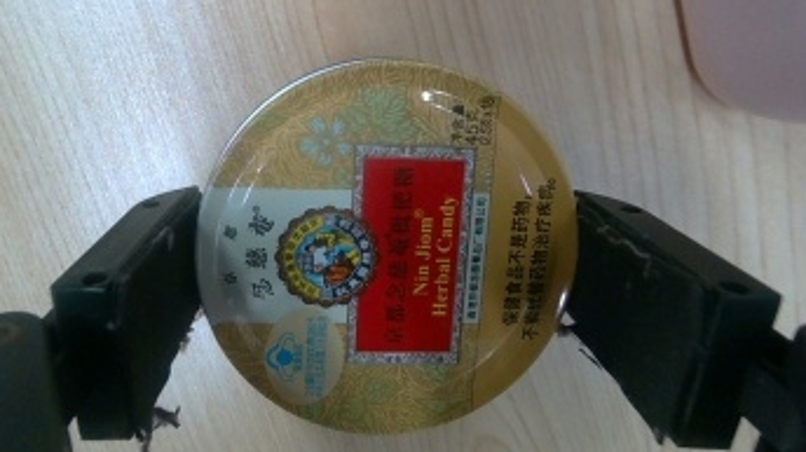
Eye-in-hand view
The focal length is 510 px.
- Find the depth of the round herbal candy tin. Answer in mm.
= 79
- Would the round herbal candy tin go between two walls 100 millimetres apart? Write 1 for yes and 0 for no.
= 1
